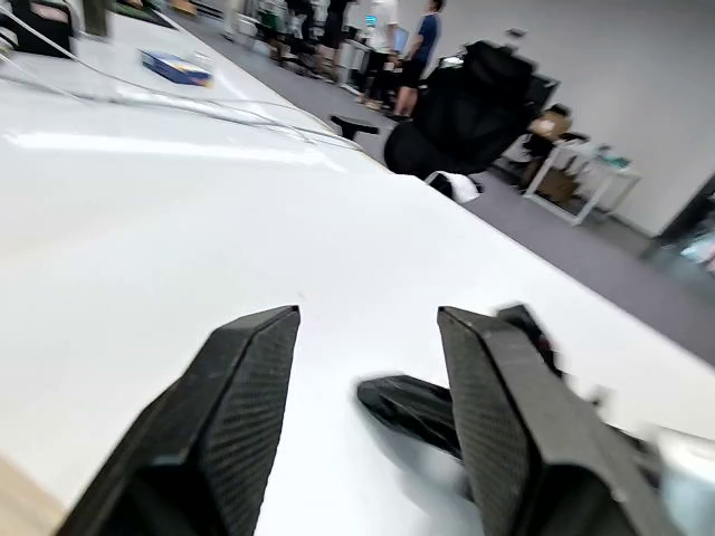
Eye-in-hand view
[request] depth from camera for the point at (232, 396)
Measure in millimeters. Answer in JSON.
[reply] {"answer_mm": 60}
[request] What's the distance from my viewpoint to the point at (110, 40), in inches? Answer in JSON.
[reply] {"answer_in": 26.7}
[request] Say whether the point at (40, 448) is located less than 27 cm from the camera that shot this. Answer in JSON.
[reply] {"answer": true}
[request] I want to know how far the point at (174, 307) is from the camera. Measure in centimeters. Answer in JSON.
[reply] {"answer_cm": 22.5}
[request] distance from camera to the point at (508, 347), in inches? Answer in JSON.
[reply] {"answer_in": 2.7}
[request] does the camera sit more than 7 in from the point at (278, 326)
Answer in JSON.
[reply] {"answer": false}
